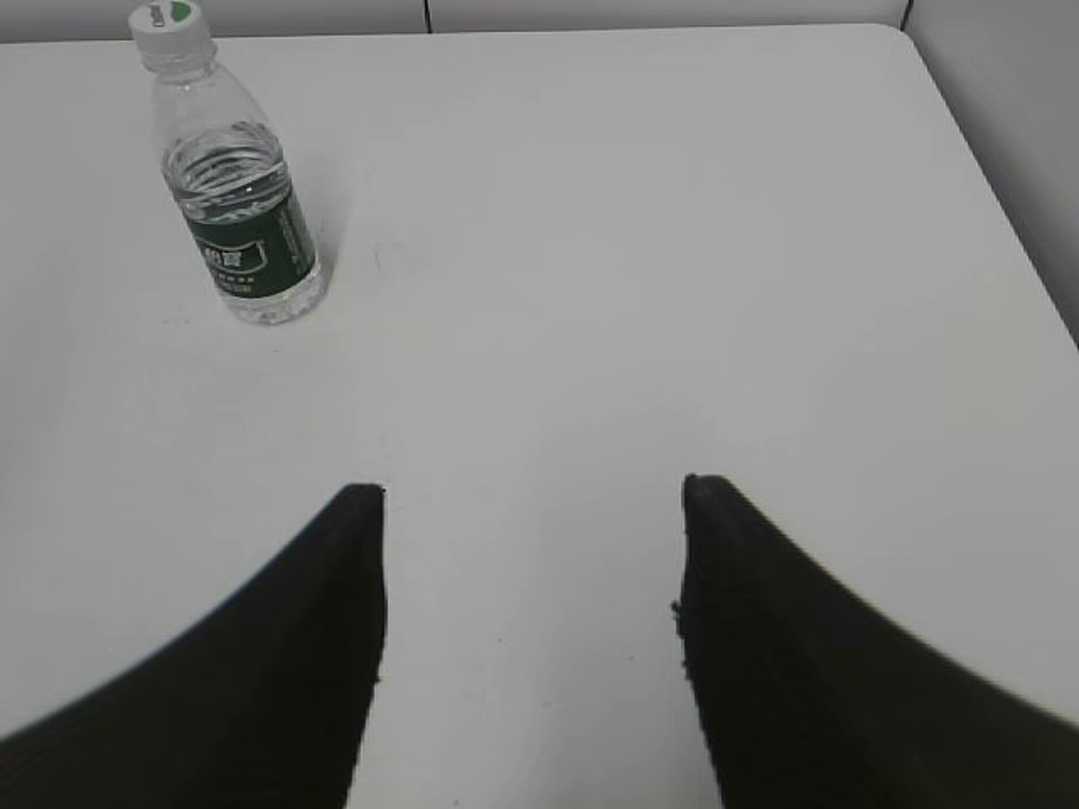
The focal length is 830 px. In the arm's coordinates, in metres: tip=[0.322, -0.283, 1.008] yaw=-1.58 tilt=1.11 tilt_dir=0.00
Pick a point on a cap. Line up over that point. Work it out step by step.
Cap: at (171, 29)
Spot straight below the gripper: below the picture
Gap right in the picture ≈ -0.139 m
Gap up in the picture ≈ 0.259 m
Picture right, in the arm's axes = (cos(yaw), sin(yaw)) = (cos(-1.58), sin(-1.58)) = (-0.009, -1.000)
Picture up, in the arm's axes = (-sin(yaw), cos(yaw)) = (1.000, -0.009)
Move = gap right · picture right + gap up · picture up = -0.139 · (-0.009, -1.000) + 0.259 · (1.000, -0.009) = (0.260, 0.137) m
Target = tip + move = (0.322, -0.283) + (0.260, 0.137) = (0.582, -0.146) m
Distance to move = √(0.260² + 0.137²) = 0.294 m
Lined up before moving (within 0.02 m)? 0.294 ≥ 0.02, so no
